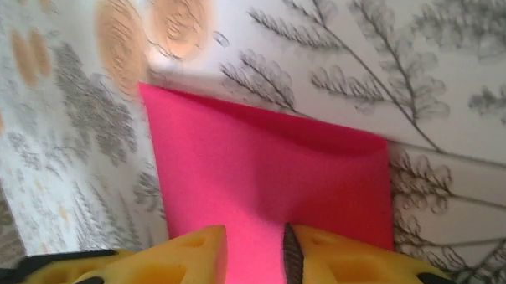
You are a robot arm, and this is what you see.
> Give the horizontal offset in the image from the fingertips to the pink sheet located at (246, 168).
Left 0.4 cm
> How far is the pink sheet in front of your fingers, counting only the gripper's forward direction?
Roughly 1.0 cm
> Vertical offset of the pink sheet w.r.t. gripper axis, end-effector frame.
Up 1.7 cm
